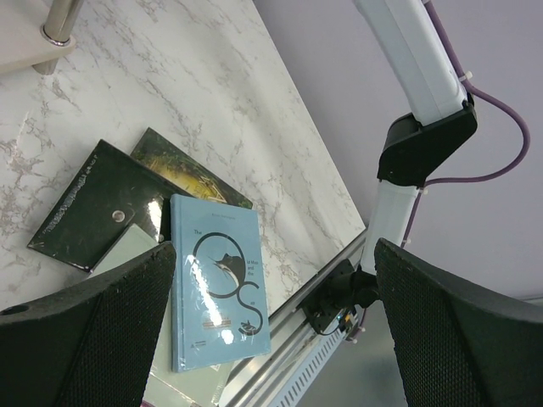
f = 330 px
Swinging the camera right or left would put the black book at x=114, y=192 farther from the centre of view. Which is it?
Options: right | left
right
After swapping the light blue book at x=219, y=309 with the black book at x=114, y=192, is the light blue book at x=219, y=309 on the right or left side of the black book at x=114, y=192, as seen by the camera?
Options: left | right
left
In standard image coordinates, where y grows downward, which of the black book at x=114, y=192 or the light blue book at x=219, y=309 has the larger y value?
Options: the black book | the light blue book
the light blue book
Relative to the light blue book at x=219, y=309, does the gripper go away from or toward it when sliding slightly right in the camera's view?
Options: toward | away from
away from
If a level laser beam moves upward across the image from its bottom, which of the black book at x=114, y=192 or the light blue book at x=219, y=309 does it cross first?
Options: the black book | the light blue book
the light blue book
